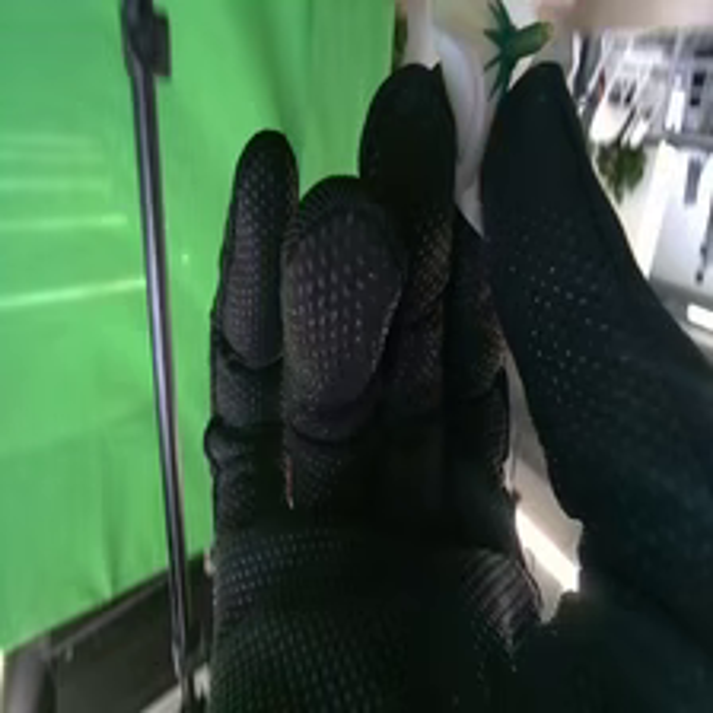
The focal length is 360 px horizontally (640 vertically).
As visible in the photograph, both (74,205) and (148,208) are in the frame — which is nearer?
(148,208)

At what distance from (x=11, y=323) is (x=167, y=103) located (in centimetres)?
50.2

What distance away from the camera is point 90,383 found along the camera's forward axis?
1.043m

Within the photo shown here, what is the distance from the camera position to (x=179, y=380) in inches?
47.22

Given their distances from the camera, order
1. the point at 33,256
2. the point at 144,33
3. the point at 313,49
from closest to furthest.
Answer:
the point at 144,33 → the point at 33,256 → the point at 313,49

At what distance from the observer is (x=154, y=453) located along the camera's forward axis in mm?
1203

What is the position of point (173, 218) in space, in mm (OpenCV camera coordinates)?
(-569, -234, 1091)

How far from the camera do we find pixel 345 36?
1.268 meters

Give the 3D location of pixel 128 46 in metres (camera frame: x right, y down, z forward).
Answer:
(-0.191, -0.143, 0.294)

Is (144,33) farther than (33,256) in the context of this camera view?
No

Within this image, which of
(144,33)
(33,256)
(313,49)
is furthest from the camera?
(313,49)

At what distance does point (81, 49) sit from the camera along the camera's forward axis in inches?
34.98

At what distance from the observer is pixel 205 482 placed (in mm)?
1323

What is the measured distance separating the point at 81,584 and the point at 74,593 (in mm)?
21

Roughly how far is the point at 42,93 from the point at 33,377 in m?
0.412

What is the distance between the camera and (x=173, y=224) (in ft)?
3.593

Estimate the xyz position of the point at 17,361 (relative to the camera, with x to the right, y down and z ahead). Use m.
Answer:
(-0.885, 0.010, 0.921)

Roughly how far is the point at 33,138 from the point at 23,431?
43.6cm

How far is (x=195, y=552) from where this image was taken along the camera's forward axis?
53.72 inches

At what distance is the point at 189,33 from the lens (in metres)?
1.011

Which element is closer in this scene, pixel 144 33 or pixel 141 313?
pixel 144 33

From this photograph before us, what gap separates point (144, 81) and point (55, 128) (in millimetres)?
835

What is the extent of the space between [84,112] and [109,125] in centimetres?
5.5
